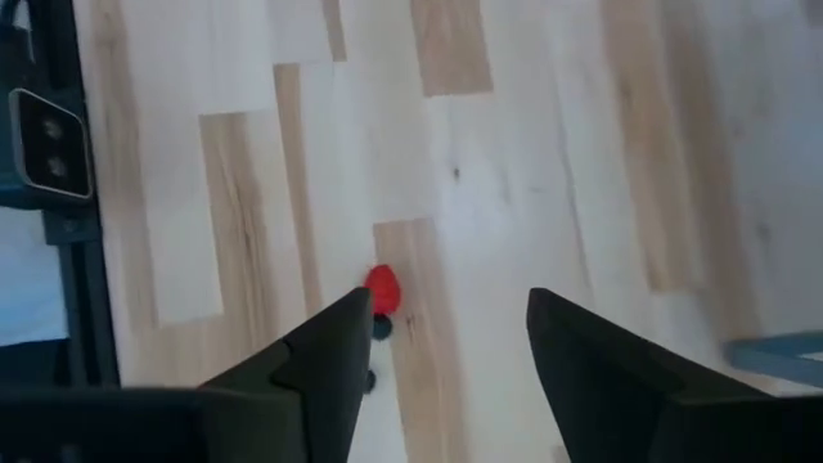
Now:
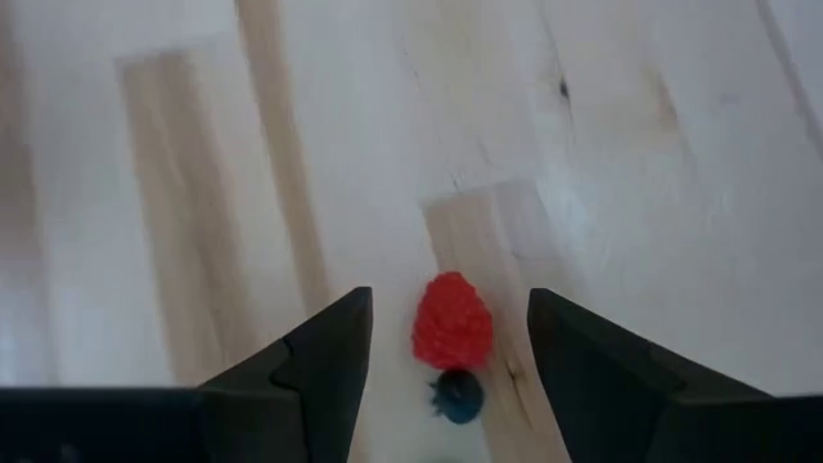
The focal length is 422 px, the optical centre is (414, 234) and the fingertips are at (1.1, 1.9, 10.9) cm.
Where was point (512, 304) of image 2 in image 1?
[413, 284]
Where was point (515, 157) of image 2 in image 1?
[425, 205]
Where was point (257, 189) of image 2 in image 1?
[280, 202]
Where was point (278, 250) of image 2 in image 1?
[288, 238]
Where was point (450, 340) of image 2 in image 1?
[379, 299]
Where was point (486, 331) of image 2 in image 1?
[398, 296]
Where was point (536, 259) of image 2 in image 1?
[428, 261]
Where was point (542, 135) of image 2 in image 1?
[440, 195]
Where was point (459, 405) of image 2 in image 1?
[379, 333]
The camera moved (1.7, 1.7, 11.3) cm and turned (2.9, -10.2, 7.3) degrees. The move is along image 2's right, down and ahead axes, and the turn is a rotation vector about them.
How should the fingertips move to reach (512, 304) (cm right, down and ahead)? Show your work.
In image 1: (413, 284)
Lens distortion: small, but the point shifts too little to triangulate reliably
Depth by eye ≈ 13.0 cm
Right of the camera = (x - centre x) * depth / focal length = (512 - 414) * 13.0 / 422 = 3.0 cm
Down from the camera = (y - centre y) * depth / focal length = (304 - 234) * 13.0 / 422 = 2.2 cm
Offset = (right, down, depth) - fingertips = (3.0, 2.2, 13.0) - (1.1, 1.9, 10.9) = (1.9, 0.3, 2.1) cm
Would closing now pinch that exact spot? no
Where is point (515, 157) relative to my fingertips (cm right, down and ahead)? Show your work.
In image 1: (425, 205)
Lens distortion: small
Corrected for the turn = (425, 205) rotated by (-2.9, 10.2, -7.3) degrees = (499, 220)
Disparity in y = 220 - 157 = 63 px
Pixels from centre = 220 - 234 = -14 px
Depth = (focal length * move down - pixels from centre * move ahead) / disparity = (422 * 1.7 - (-14) * 11.3) / 63 = (717.4 - (-158.2)) / 63 = 875.6 / 63 = 13.9 cm
Right of the camera = (x - centre x) * depth / focal length = (515 - 414) * 13.9 / 422 = 3.3 cm
Down from the camera = (y - centre y) * depth / focal length = (157 - 234) * 13.9 / 422 = -2.5 cm
Offset = (right, down, depth) - fingertips = (3.3, -2.5, 13.9) - (1.1, 1.9, 10.9) = (2.2, -4.4, 3.0) cm
Would closing now pinch that exact spot? no
